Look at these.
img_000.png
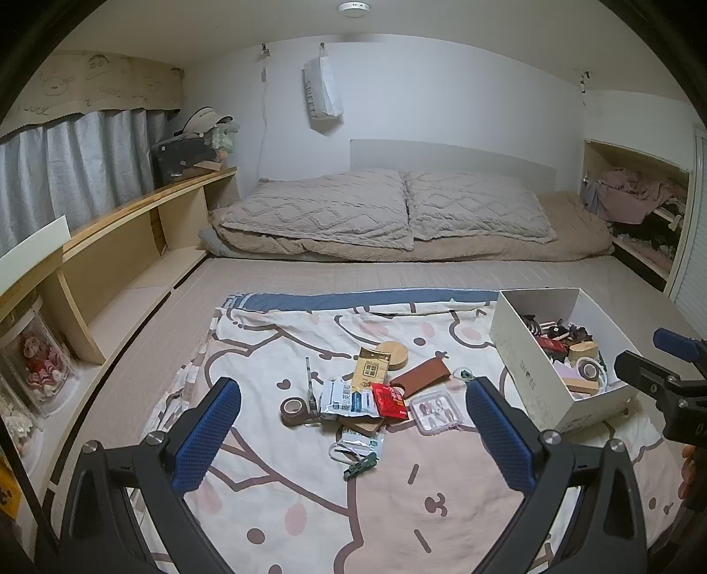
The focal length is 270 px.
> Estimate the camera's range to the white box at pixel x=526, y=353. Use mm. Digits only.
386
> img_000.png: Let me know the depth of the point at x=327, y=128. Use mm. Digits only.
1027
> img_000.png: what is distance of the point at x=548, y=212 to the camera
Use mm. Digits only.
910
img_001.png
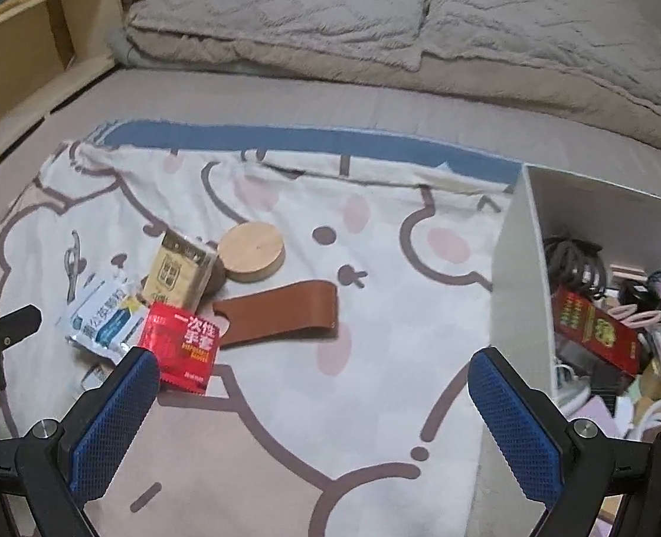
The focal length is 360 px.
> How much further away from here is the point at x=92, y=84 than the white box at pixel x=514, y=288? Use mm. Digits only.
423
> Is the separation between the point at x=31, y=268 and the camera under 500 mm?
Yes.
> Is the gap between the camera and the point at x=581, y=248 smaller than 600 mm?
Yes.
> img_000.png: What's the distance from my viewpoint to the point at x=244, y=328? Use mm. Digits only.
530
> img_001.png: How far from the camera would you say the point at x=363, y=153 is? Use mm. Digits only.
431
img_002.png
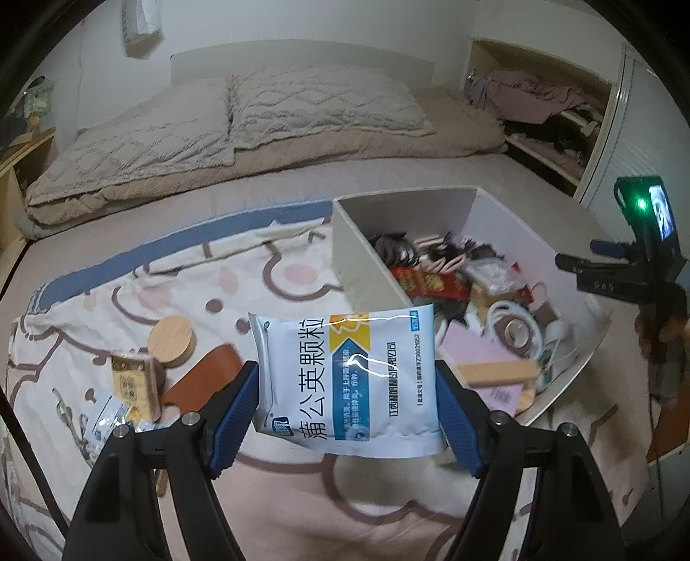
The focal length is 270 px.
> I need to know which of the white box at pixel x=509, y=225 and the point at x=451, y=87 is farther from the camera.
point at x=451, y=87
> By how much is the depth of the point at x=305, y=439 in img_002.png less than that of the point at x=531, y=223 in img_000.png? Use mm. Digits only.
726
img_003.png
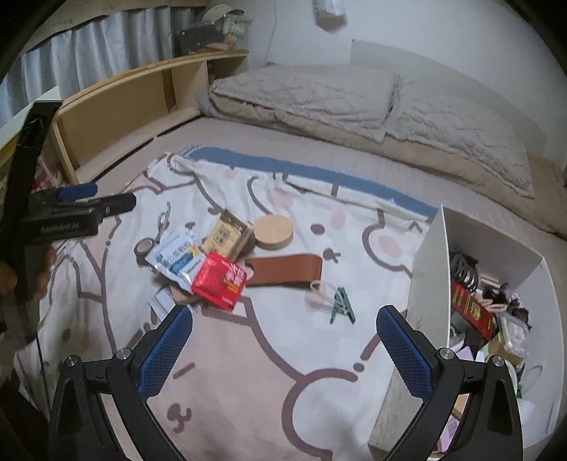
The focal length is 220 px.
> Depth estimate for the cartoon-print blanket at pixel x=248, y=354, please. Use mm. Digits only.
223
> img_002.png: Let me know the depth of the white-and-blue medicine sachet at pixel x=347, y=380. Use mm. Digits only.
103
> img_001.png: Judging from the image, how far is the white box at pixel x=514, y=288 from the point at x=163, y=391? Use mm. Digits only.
272
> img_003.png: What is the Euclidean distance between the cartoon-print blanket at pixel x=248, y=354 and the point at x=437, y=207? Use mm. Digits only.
470
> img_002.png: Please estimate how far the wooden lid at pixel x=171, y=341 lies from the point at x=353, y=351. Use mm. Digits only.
260
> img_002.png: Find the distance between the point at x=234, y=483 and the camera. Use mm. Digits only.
184
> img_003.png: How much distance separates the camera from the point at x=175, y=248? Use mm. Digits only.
274
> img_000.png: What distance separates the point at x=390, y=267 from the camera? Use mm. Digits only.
842
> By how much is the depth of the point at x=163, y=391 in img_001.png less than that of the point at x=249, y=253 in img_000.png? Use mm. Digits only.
665
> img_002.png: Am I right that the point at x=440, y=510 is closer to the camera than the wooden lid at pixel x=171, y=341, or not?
Yes.
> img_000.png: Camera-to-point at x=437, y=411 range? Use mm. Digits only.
383
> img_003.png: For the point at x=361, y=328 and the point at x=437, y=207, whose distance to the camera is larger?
point at x=437, y=207
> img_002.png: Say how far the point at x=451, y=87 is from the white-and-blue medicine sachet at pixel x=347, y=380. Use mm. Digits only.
1395
